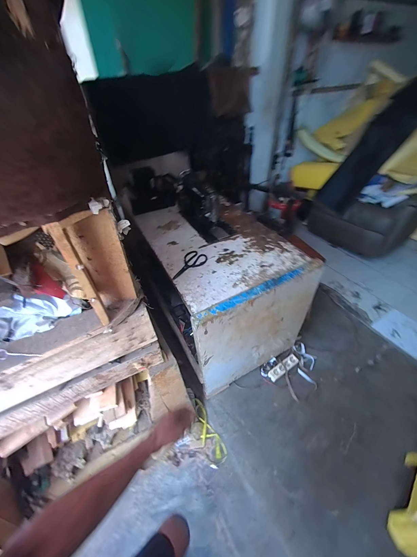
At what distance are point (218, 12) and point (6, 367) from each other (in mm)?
2561

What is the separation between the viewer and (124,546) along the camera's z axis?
95.5cm

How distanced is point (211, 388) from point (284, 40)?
2.073 meters

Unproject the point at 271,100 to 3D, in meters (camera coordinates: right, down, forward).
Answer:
(0.447, -1.252, 1.636)

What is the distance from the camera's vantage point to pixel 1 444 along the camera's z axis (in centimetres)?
71.6

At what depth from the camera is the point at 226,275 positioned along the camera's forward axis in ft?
3.136

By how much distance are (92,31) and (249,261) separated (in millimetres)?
1796

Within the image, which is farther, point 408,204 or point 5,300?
point 408,204

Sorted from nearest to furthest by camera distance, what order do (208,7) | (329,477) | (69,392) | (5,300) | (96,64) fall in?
(5,300), (69,392), (329,477), (96,64), (208,7)

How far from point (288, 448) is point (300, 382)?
1.113 feet

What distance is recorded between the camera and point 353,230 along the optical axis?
76.95 inches

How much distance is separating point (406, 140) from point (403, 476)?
2.011 metres

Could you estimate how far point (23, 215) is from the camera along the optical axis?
333mm

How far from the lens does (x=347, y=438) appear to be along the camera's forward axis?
1109 millimetres

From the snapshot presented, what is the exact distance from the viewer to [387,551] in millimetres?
808

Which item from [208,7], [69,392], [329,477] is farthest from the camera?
[208,7]

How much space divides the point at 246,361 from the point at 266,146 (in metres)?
1.659

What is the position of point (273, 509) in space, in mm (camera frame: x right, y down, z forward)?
(261, 929, 932)

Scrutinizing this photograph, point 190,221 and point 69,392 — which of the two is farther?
point 190,221

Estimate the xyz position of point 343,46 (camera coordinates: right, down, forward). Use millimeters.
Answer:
(991, -1699, 1697)

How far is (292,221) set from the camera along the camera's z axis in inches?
88.48

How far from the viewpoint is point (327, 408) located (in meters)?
1.214

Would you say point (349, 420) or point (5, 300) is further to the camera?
point (349, 420)
